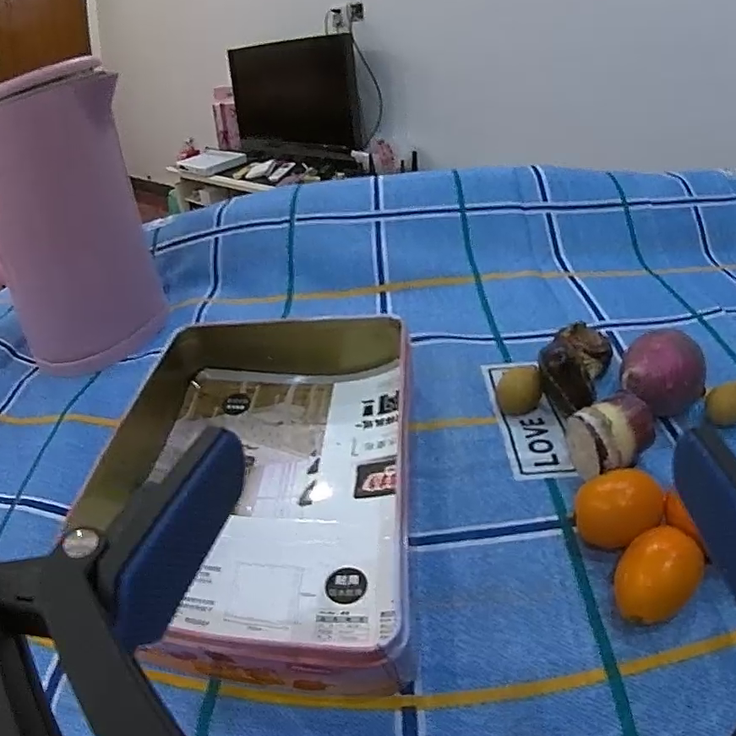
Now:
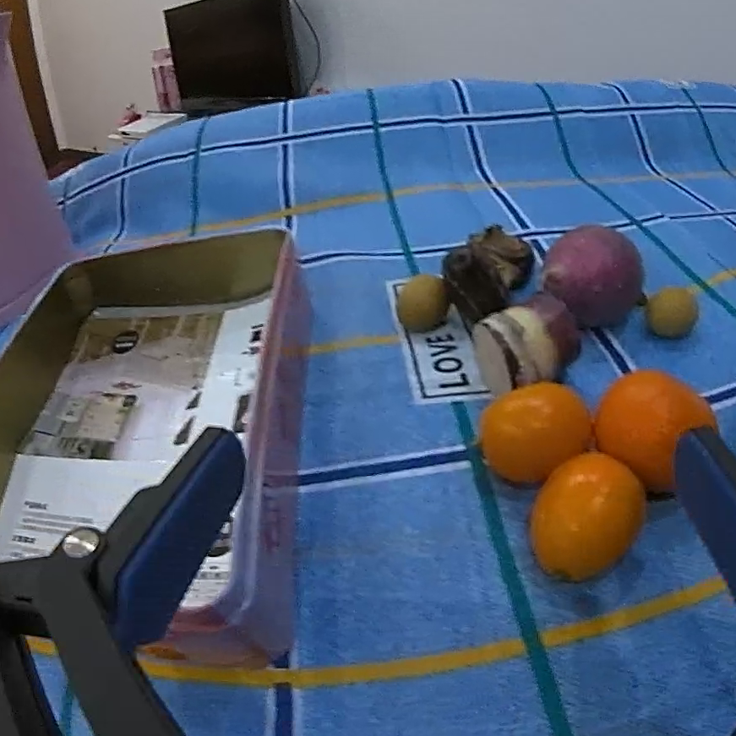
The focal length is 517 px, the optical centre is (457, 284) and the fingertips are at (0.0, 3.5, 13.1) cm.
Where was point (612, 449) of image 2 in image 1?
[679, 523]
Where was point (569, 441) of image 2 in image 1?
[647, 516]
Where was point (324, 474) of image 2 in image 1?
[439, 536]
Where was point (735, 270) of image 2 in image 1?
out of view
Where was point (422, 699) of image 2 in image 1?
[526, 716]
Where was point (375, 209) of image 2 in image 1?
[465, 292]
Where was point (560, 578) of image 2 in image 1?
[634, 622]
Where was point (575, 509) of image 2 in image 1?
[649, 569]
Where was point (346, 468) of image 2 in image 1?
[458, 532]
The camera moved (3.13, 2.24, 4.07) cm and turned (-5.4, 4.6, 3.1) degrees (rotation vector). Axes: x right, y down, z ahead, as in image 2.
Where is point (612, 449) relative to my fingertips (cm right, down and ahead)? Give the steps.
Same point in image 1: (679, 523)
Lens distortion: too large to triangulate
Estimated depth ≈ 16.0 cm
Right of the camera ≈ 5.1 cm
Down from the camera ≈ 5.5 cm
From the fingertips = (right, down, depth) − fingertips = (5.1, 5.5, 16.0) − (0.0, 3.5, 13.1) = (5.1, 2.0, 2.9) cm
Would the fingertips close on that exact spot? no
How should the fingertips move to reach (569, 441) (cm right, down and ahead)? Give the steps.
Same point in image 1: (647, 516)
Lens distortion: too large to triangulate
Estimated depth ≈ 16.7 cm
Right of the camera ≈ 3.8 cm
Down from the camera ≈ 5.3 cm
From the fingertips = (right, down, depth) − fingertips = (3.8, 5.3, 16.7) − (0.0, 3.5, 13.1) = (3.8, 1.8, 3.6) cm
Would the fingertips close on that exact spot? no
